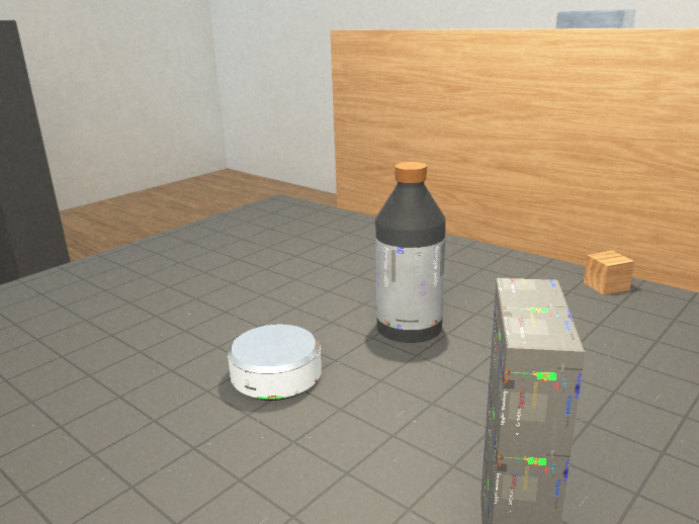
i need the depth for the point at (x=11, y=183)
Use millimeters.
About 2152 millimetres from the camera.
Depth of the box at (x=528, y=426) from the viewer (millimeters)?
Maybe 315 millimetres.
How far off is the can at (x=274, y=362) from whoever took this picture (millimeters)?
Around 544 millimetres.
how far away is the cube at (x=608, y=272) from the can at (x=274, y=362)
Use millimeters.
Somewhere around 404 millimetres.
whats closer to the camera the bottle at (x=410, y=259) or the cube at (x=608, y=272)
The bottle, it seems.
